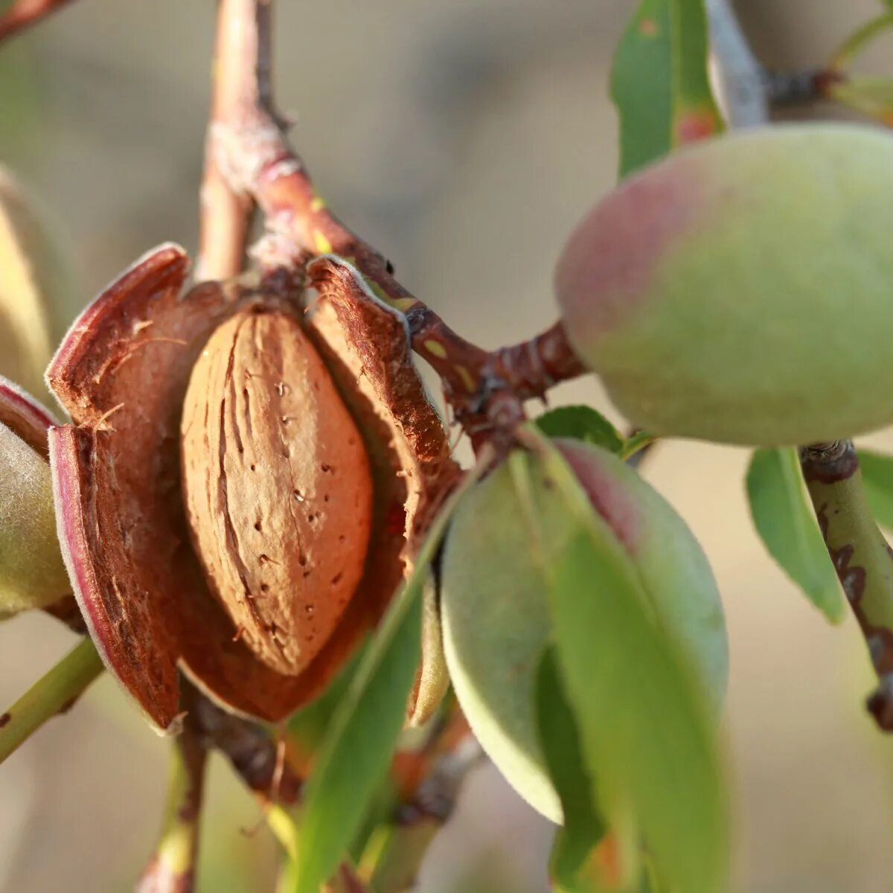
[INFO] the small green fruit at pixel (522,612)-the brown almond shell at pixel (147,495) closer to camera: small green fruit
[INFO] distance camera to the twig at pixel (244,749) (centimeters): 17.5
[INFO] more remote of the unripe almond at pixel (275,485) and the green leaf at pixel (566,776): unripe almond
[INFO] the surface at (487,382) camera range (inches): 5.1
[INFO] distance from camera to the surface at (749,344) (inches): 4.6
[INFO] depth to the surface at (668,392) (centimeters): 11.9
